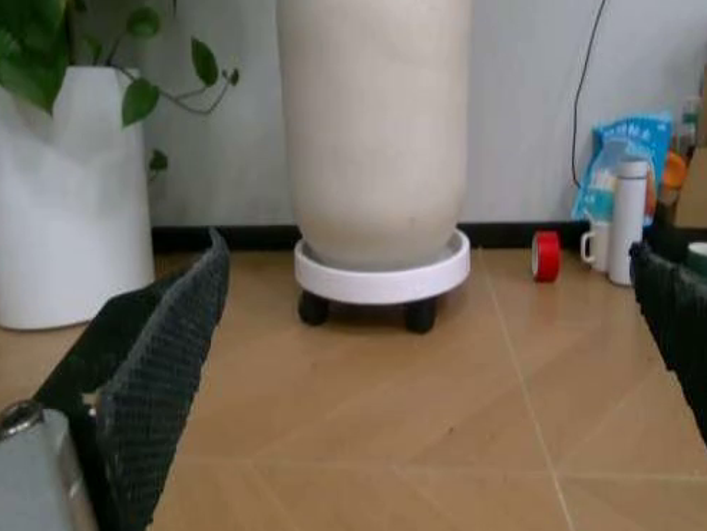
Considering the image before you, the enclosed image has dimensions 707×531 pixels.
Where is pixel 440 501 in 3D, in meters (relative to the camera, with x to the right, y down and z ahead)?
(0.106, 0.212, 0.556)

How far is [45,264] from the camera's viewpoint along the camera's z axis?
0.989m

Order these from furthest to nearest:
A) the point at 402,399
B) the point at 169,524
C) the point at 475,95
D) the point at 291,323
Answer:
the point at 475,95, the point at 291,323, the point at 402,399, the point at 169,524

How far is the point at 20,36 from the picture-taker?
83.2 centimetres

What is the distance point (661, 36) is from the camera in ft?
3.936

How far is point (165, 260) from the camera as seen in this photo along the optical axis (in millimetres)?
1450

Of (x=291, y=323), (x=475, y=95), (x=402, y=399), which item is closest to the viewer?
(x=402, y=399)

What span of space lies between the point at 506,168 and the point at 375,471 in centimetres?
92.5

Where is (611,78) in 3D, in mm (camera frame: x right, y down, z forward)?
(720, -391, 1240)

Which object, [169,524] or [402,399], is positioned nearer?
[169,524]

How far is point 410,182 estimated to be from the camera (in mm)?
840

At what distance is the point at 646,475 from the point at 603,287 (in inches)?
22.72

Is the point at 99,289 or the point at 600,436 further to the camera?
the point at 99,289

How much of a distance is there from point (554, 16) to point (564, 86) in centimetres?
14.6

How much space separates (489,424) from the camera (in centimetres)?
67.0

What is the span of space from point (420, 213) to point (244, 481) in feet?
1.511

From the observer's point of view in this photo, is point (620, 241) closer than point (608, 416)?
No

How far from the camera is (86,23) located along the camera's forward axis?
1.390m

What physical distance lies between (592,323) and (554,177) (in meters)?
0.493

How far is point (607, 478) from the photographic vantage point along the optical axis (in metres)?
0.566

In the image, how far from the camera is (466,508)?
0.545 metres

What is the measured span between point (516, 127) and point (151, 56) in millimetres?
1091

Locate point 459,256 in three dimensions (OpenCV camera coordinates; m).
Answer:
(0.219, -0.015, 0.943)
